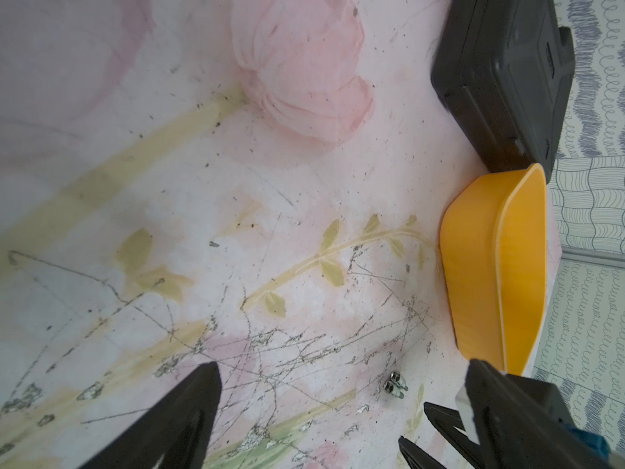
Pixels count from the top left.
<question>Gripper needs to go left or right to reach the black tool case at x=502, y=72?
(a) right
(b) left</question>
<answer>(a) right</answer>
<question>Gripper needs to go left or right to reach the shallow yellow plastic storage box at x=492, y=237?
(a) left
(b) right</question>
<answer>(b) right</answer>
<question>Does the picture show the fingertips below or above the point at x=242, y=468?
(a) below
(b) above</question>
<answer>(b) above</answer>
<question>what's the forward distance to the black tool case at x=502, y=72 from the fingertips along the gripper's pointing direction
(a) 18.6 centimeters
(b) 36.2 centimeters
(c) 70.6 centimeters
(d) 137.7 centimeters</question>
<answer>(a) 18.6 centimeters</answer>
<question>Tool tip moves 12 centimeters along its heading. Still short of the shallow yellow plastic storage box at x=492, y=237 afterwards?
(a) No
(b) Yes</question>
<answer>(b) Yes</answer>
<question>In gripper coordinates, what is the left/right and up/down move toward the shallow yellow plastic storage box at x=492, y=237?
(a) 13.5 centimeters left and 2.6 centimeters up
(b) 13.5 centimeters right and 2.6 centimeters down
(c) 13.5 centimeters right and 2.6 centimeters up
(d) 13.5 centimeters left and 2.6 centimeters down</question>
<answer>(b) 13.5 centimeters right and 2.6 centimeters down</answer>
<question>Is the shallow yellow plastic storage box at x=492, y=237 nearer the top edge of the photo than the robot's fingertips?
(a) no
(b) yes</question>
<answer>(b) yes</answer>
